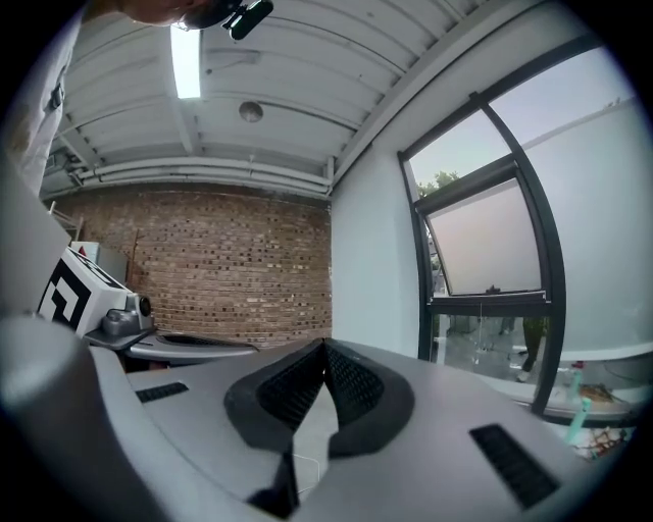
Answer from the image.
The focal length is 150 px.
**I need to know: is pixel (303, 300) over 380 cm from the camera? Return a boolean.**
False

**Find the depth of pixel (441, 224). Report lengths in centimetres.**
110.5 cm or so.

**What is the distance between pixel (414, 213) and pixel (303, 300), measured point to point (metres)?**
Roughly 1.525 m in a straight line.

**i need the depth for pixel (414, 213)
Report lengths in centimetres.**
The camera is 118.6 cm from pixel (414, 213).

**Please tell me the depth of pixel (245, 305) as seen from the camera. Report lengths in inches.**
That's 62.8 in.

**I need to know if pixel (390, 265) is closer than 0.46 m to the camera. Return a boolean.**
False

